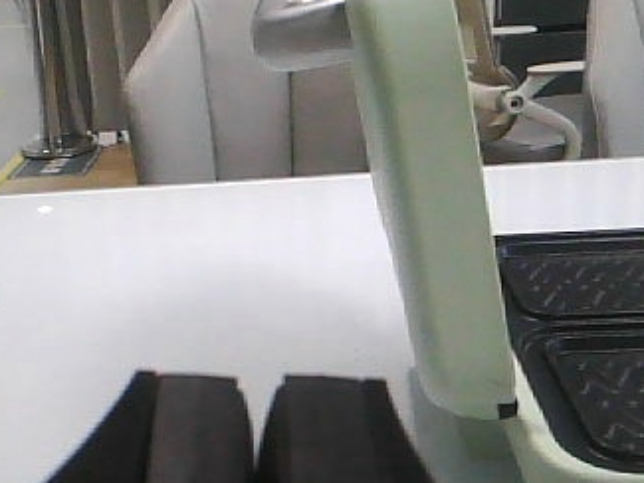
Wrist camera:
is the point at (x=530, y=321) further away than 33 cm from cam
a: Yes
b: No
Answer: a: Yes
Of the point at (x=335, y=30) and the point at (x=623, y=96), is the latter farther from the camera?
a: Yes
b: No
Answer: a: Yes
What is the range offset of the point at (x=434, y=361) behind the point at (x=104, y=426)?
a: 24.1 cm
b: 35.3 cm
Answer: a: 24.1 cm
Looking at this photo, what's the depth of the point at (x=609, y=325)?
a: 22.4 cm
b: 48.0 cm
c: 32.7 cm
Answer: b: 48.0 cm
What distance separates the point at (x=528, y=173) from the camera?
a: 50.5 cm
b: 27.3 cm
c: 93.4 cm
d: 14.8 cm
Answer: c: 93.4 cm
